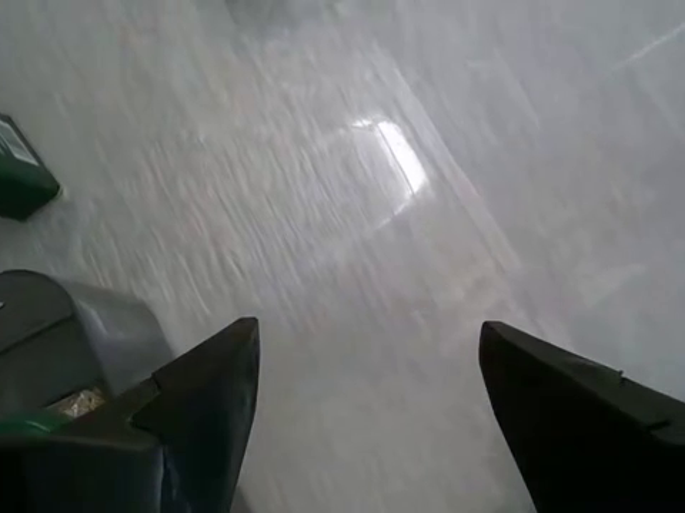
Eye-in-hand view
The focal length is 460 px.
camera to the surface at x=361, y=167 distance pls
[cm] about 25.8 centimetres
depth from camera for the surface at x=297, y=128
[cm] about 25.9 centimetres
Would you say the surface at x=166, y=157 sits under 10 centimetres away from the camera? no
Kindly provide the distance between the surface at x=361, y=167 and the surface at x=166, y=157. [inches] about 4.3 inches
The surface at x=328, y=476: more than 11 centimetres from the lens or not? yes
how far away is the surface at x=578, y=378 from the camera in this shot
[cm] about 7.6 centimetres
